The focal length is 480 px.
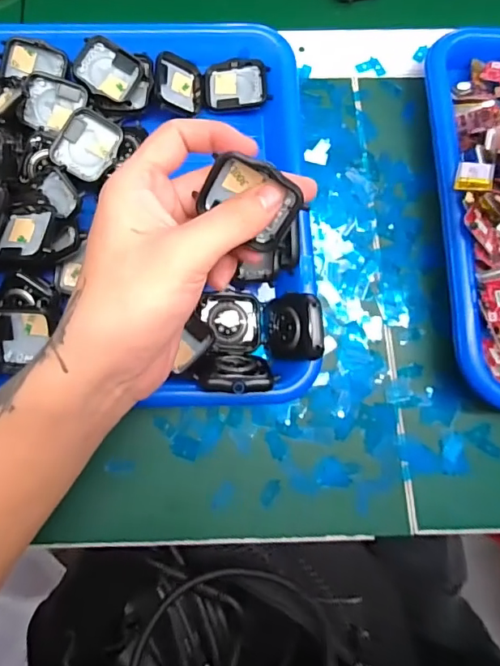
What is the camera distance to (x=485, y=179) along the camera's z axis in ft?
0.99

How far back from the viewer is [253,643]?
356 millimetres

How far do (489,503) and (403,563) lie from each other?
0.13m

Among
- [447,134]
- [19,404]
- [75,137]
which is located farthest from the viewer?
[447,134]

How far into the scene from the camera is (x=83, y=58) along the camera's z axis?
0.905 ft

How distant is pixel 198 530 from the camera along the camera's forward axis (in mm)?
318

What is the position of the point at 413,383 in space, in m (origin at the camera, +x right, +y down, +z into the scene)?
(0.098, 0.025, 0.342)

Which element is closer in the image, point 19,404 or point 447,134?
point 19,404

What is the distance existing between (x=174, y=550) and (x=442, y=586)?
23.2 centimetres

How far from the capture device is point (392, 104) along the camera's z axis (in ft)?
1.13

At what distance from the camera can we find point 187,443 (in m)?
0.32

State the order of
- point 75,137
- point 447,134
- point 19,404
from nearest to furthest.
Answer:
1. point 19,404
2. point 75,137
3. point 447,134

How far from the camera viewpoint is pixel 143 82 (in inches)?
11.63

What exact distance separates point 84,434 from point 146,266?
8.1 cm

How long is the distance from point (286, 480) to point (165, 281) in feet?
0.59

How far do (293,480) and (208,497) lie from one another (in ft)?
0.17

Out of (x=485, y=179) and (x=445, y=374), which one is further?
(x=445, y=374)

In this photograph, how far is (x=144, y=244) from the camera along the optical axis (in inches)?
7.60

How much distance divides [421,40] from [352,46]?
54 mm

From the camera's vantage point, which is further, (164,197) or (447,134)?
(447,134)

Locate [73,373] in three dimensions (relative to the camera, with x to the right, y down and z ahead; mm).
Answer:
(-73, 15, 195)

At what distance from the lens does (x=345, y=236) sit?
337mm

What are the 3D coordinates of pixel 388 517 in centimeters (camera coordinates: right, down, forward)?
(7.6, 10.0, 33.7)
